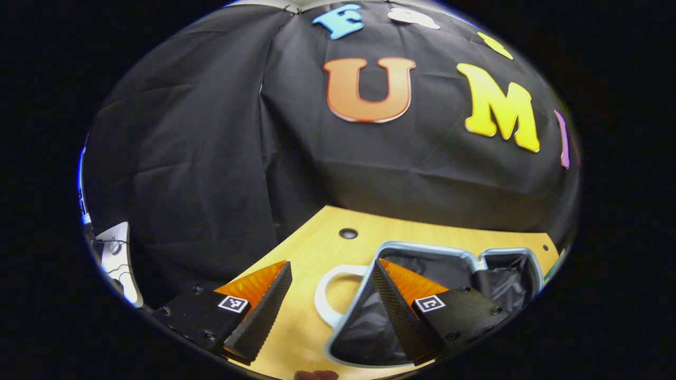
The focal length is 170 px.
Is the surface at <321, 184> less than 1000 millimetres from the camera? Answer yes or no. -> yes
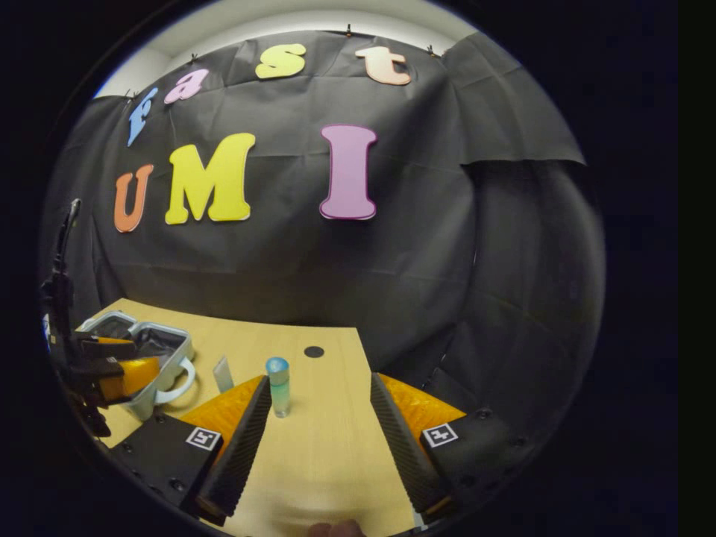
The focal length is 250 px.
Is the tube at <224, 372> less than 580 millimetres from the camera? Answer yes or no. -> yes
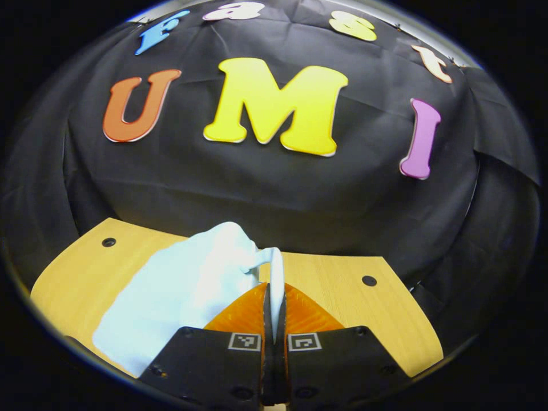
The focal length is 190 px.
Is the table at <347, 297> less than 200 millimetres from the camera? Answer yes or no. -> no
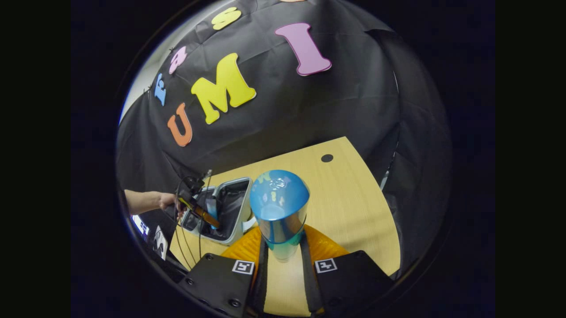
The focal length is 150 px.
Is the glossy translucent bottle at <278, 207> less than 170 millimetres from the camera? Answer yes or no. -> yes
